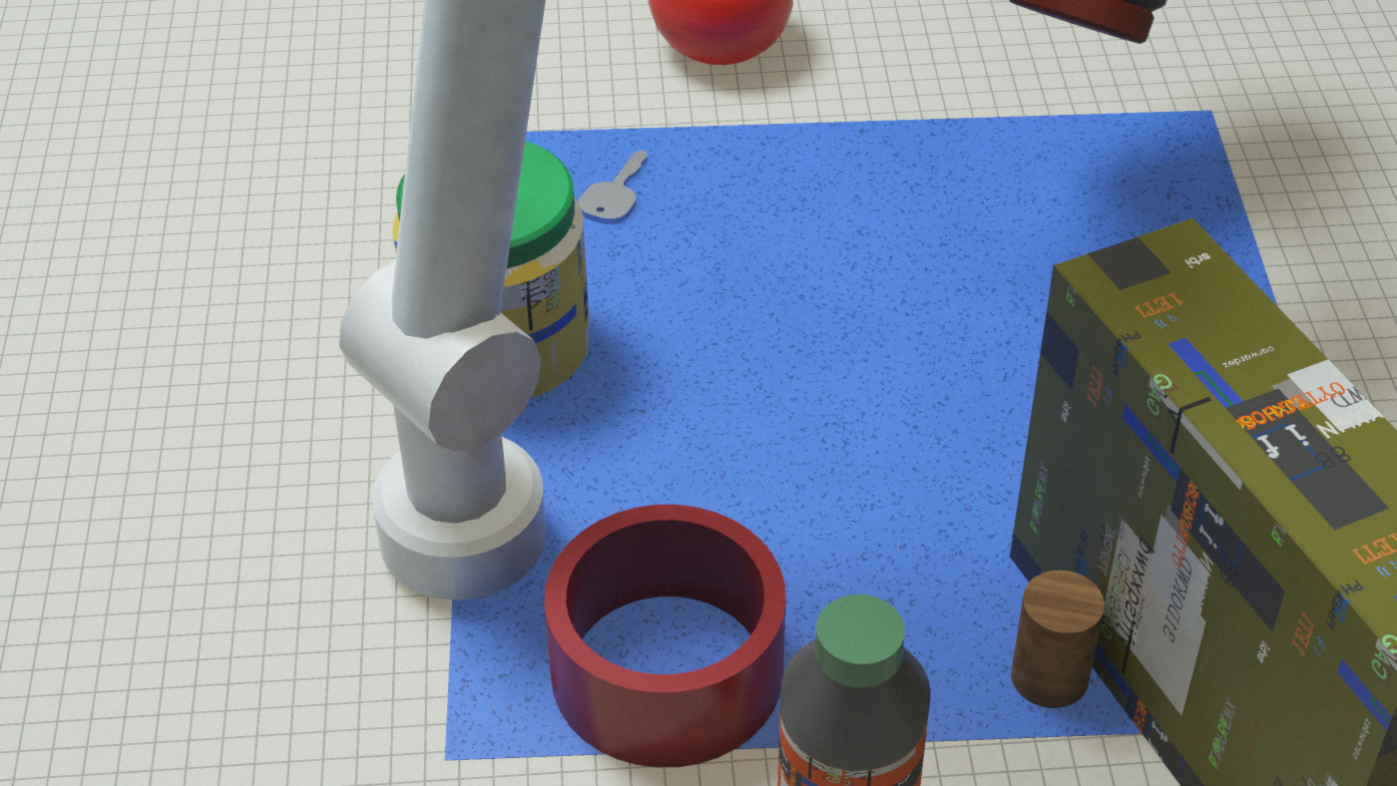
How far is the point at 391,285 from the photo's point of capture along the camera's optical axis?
81.8 centimetres

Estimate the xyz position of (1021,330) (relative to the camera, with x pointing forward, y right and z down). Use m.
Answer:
(0.996, 0.149, -0.029)

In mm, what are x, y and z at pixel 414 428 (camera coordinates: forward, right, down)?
(835, -110, 14)

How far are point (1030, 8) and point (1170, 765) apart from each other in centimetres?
36.1

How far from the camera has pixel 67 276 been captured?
40.40 inches

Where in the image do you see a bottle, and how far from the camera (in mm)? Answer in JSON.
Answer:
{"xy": [854, 701], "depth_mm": 734}

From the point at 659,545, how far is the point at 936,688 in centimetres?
12.4

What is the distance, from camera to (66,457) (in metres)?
0.944

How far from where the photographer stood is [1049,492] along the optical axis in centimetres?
84.6

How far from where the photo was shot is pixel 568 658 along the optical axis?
808mm

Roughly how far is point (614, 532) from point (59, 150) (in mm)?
418

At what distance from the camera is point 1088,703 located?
848mm

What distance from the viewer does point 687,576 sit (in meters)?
0.876

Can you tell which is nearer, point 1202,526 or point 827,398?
point 1202,526

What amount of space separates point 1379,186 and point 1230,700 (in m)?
0.399

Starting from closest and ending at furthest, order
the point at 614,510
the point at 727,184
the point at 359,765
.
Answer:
1. the point at 359,765
2. the point at 614,510
3. the point at 727,184

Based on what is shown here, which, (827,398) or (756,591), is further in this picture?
(827,398)

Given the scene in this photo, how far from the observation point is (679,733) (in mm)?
813
